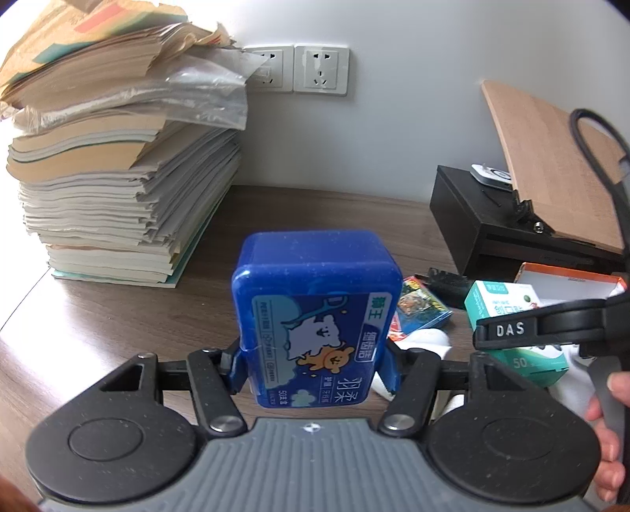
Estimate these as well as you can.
Estimate the width of the blue plastic floss-pick box @ <315, 310>: is it above 4cm? Answer in JSON.
=> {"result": true}
versus the wall sockets, is the blue plastic floss-pick box @ <315, 310> farther or closer in camera depth? Answer in JSON.
=> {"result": "closer"}
To head to the wall sockets, should the blue plastic floss-pick box @ <315, 310> move down or up in the image? Answer in JSON.
=> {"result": "up"}
